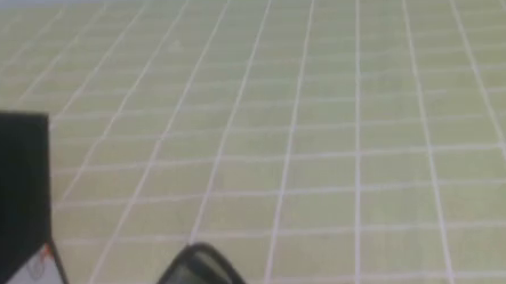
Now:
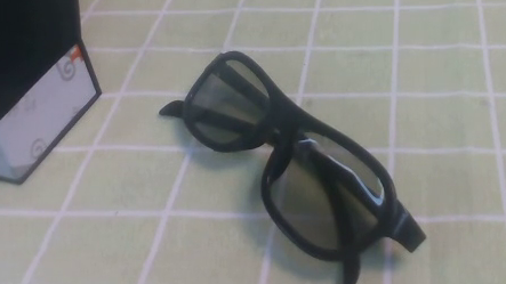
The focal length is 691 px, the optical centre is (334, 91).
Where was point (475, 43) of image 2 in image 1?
[433, 223]
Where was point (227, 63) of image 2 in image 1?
[194, 254]
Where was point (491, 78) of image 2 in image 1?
[450, 256]
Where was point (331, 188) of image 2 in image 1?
out of view
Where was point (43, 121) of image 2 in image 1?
out of view
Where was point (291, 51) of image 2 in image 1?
[257, 236]
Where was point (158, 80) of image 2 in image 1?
[125, 272]
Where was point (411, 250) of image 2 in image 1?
out of view
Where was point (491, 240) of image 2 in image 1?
out of view
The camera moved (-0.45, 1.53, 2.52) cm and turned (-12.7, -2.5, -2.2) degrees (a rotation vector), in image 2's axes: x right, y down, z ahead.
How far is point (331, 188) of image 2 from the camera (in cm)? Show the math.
Match in image 1: out of view, so can't triangulate
Estimated depth ≈ 30.4 cm
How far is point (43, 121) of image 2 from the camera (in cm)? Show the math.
Match in image 1: out of view, so can't triangulate
Estimated depth ≈ 34.6 cm
